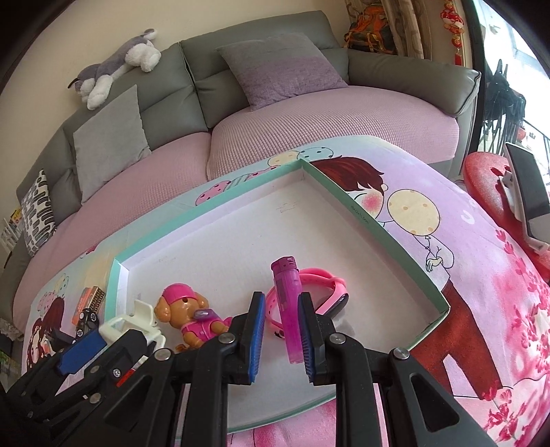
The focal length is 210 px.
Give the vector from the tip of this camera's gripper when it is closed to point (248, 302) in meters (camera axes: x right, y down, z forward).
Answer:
(-0.027, 0.015, 0.049)

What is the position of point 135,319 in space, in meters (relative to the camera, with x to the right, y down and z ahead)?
(-0.122, 0.065, 0.141)

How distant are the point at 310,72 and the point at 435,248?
0.790 m

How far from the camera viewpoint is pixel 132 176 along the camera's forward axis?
0.539m

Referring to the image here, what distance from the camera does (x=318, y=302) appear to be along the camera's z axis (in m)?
0.161

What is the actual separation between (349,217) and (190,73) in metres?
1.035

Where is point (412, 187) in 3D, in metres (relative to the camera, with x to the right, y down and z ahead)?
(0.160, -0.067, 0.210)

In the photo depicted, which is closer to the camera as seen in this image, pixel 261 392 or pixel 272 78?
pixel 261 392

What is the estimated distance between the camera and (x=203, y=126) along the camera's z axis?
2.545ft

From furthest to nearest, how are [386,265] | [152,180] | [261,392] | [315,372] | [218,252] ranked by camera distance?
1. [152,180]
2. [218,252]
3. [386,265]
4. [261,392]
5. [315,372]

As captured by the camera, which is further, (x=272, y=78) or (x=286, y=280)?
(x=272, y=78)

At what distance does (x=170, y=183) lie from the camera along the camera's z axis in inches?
16.85

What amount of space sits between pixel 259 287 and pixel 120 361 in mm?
130

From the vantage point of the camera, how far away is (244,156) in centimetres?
41.8

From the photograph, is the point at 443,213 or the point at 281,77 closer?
the point at 443,213

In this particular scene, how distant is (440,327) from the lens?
0.385ft

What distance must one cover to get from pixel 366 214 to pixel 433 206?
0.094 meters

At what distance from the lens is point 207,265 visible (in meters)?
0.217

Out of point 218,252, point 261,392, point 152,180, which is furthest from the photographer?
point 152,180

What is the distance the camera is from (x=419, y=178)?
0.218m

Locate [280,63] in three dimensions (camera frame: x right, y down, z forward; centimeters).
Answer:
(0.6, -66.7, 57.4)

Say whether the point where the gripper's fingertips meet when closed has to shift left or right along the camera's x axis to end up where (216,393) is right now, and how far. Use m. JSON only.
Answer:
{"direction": "left", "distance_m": 0.020}

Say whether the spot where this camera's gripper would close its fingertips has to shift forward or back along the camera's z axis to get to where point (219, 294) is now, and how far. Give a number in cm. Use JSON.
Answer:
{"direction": "forward", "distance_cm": 6.1}

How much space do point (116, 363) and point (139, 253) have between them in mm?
198

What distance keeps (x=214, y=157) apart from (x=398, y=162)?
1.362 ft

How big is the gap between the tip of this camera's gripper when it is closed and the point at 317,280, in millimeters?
42

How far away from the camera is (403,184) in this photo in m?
0.216
